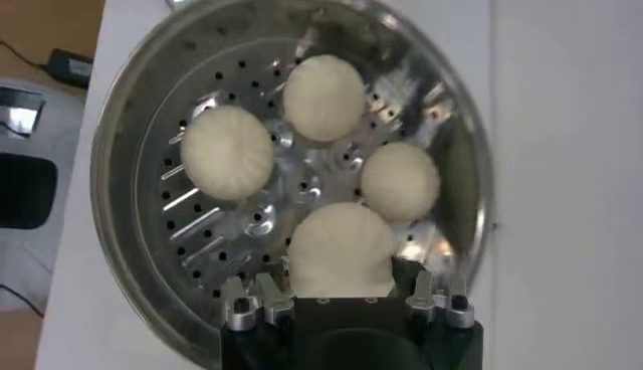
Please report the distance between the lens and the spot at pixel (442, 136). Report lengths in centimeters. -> 30.1 centimeters
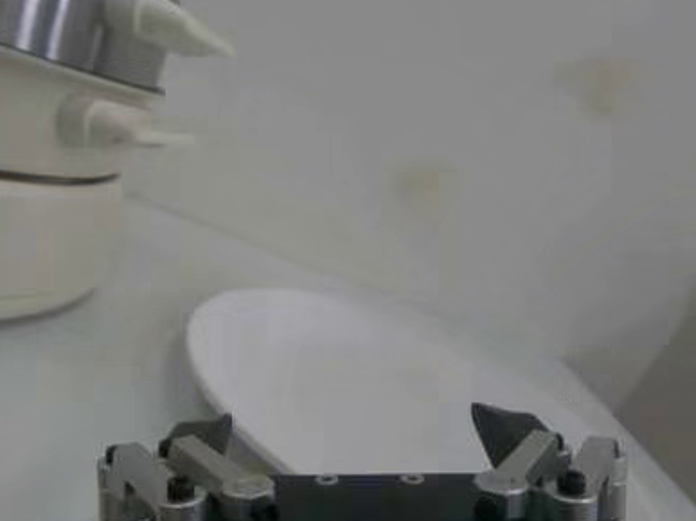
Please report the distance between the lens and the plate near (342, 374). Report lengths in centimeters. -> 43.6 centimeters
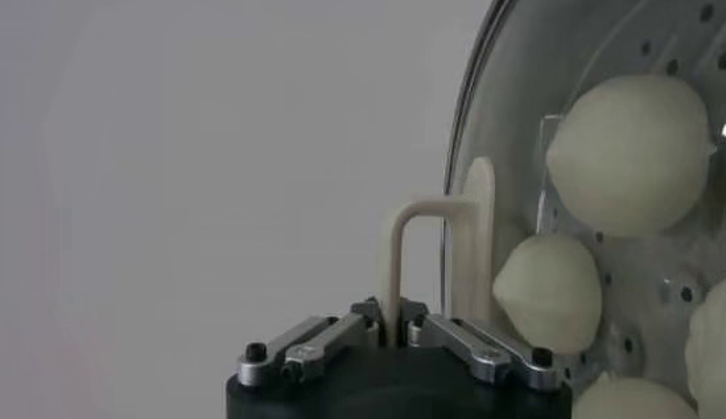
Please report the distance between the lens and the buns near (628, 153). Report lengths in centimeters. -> 18.9 centimeters
